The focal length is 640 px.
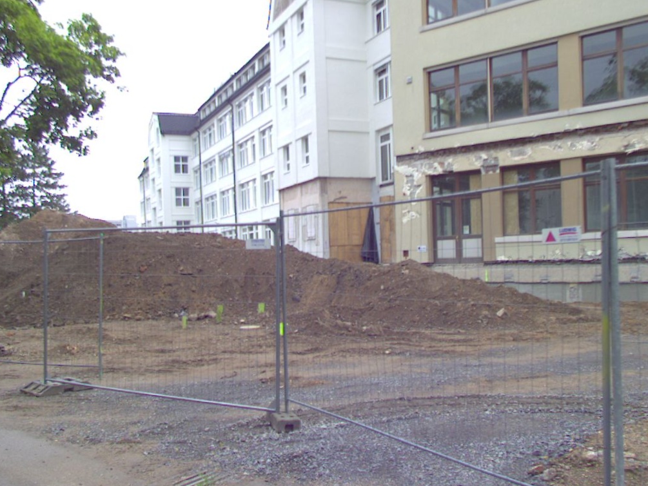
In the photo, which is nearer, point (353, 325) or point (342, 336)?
point (342, 336)

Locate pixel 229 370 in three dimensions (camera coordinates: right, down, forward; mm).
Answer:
(-1431, 1866, 9545)

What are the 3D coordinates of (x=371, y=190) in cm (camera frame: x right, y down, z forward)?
(287, -311, 3981)

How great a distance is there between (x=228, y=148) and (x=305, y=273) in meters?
49.8

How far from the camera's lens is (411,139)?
87.6 feet

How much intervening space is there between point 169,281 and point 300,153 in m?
24.3

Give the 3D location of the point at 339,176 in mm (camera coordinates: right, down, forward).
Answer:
(897, -3819, 38732)

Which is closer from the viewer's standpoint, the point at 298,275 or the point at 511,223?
the point at 298,275

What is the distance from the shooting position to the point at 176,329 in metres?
14.7

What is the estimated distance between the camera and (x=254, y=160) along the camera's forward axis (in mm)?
58379

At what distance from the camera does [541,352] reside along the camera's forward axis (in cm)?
1056

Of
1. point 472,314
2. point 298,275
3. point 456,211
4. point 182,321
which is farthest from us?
point 456,211

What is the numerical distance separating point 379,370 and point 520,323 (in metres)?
5.66

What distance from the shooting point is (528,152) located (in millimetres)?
23854

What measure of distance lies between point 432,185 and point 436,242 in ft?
7.45

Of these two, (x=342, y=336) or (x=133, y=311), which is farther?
(x=133, y=311)

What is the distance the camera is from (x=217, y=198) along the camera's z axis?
69758 mm

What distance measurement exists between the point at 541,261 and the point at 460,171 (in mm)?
4589

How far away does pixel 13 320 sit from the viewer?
55.4 feet

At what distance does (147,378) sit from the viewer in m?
9.07

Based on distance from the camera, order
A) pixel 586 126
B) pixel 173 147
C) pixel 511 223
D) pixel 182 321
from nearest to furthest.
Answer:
1. pixel 182 321
2. pixel 586 126
3. pixel 511 223
4. pixel 173 147

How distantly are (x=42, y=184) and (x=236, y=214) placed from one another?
26.3 m

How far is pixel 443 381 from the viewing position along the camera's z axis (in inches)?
323
